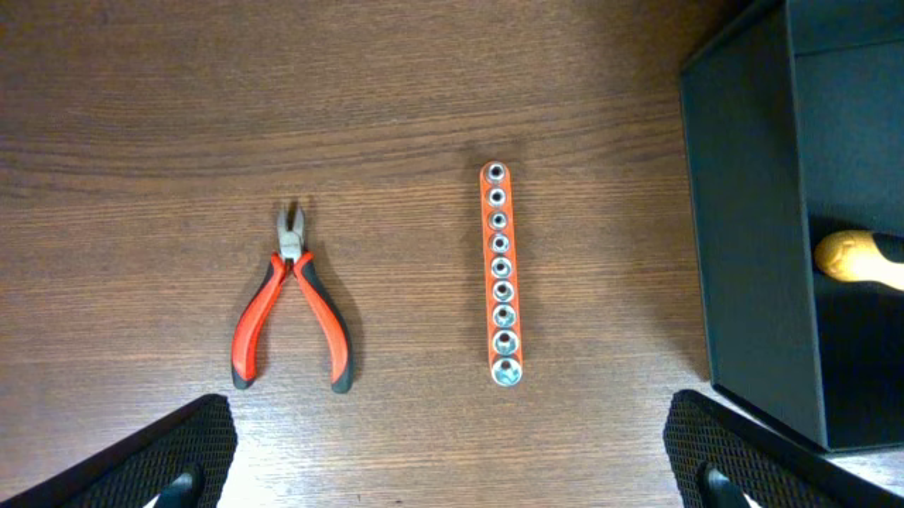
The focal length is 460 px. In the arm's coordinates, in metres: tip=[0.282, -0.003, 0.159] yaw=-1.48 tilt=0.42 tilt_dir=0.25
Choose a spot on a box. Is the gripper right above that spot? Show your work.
Box: pixel (793, 83)
Going straight down, the gripper lands at: (472, 303)
Error right in the picture ≈ 0.123 m
Error up in the picture ≈ 0.097 m
Picture right, in the arm's axes = (cos(yaw), sin(yaw)) = (cos(-1.48), sin(-1.48)) = (0.091, -0.996)
Picture up, in the arm's axes = (-sin(yaw), cos(yaw)) = (0.996, 0.091)
Move = error right · picture right + error up · picture up = 0.123 · (0.091, -0.996) + 0.097 · (0.996, 0.091) = (0.108, -0.114) m
New position = tip + move = (0.282, -0.003) + (0.108, -0.114) = (0.390, -0.117) m
Distance to move = √(0.108² + (-0.114)²) = 0.157 m
Lined up (within 0.02 m)? 0.157 ≥ 0.02, so no
